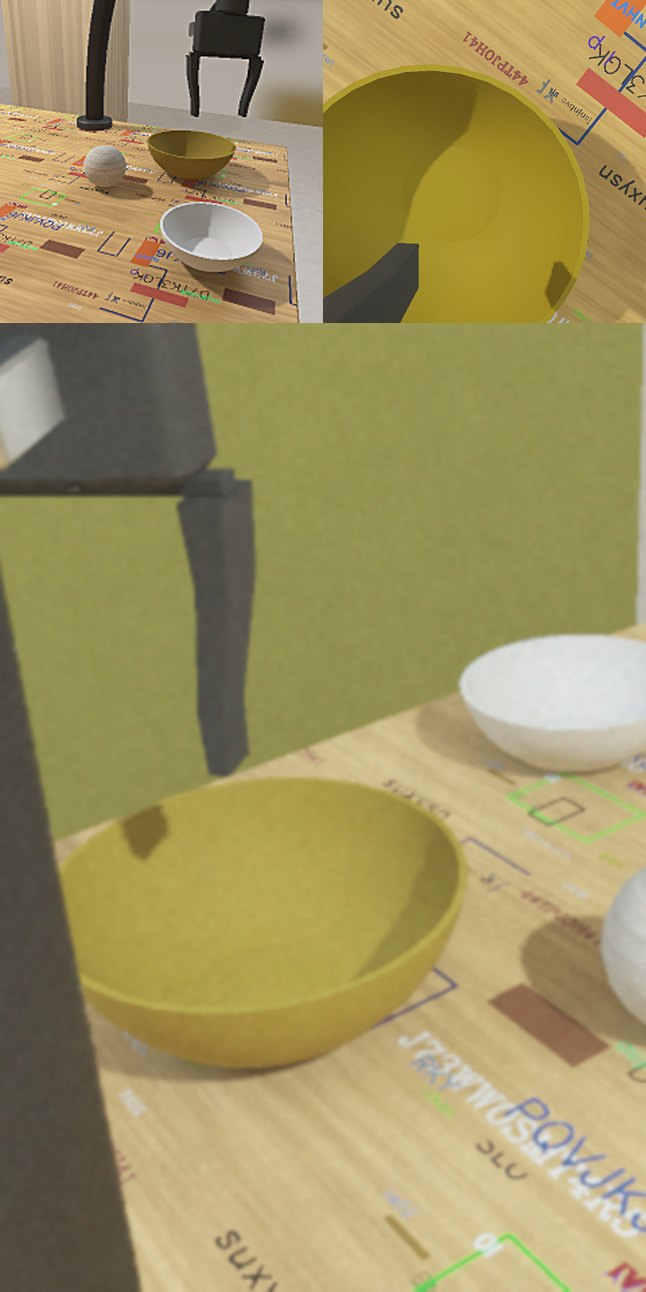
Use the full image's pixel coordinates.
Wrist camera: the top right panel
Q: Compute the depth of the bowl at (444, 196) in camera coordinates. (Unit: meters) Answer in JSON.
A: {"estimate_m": 0.239}
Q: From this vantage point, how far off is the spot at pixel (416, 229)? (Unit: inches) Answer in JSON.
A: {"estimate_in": 9.6}
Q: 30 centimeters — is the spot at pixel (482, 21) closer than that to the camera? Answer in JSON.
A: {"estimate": true}
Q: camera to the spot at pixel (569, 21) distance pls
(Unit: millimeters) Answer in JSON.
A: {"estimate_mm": 215}
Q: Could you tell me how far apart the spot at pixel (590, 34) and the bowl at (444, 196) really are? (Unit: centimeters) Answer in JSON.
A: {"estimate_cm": 13.9}
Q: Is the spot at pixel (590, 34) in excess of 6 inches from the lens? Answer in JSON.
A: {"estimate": true}
